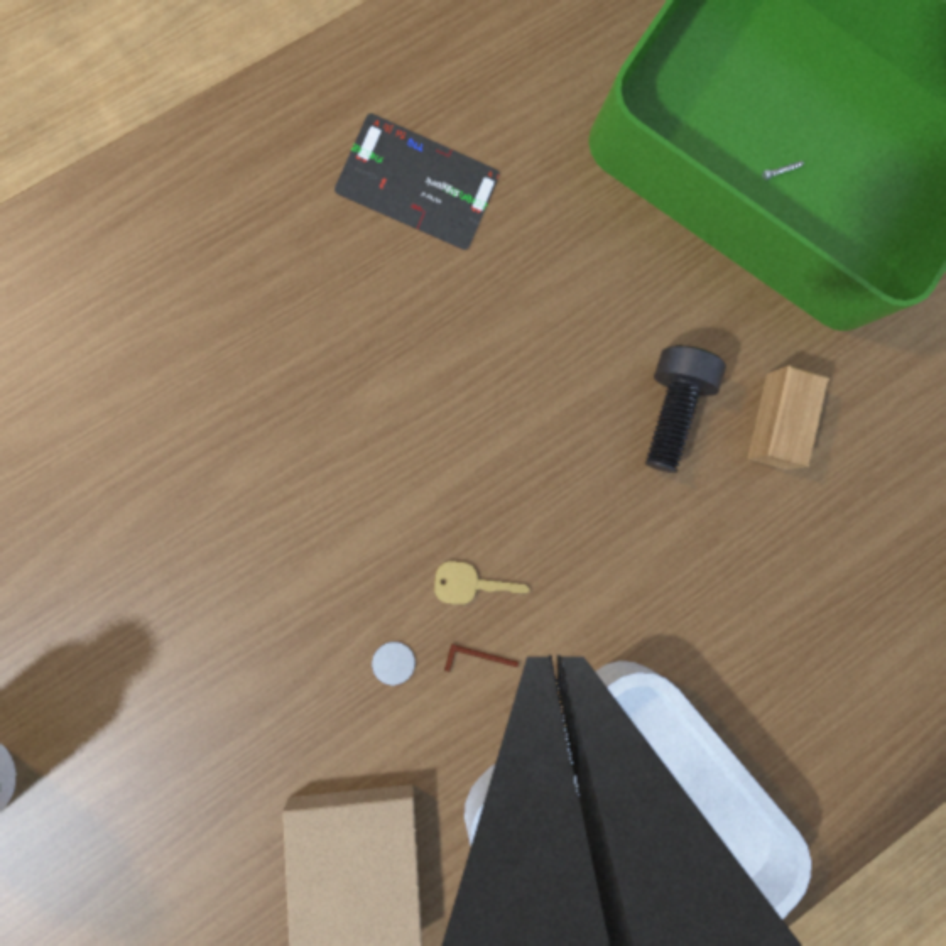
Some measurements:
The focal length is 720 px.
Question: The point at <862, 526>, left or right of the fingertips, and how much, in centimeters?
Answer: 22.0 centimeters to the right, roughly.

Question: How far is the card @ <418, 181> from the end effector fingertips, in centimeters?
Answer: Approximately 36.5 centimeters.

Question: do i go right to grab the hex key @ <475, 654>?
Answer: no

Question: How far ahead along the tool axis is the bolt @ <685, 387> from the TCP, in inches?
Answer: 11.5 inches in the pointing direction.

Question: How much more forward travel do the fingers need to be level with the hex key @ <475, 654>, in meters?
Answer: 0.255 meters in the pointing direction.

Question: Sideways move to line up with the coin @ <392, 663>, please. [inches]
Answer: About 2.6 inches to the left, I think.

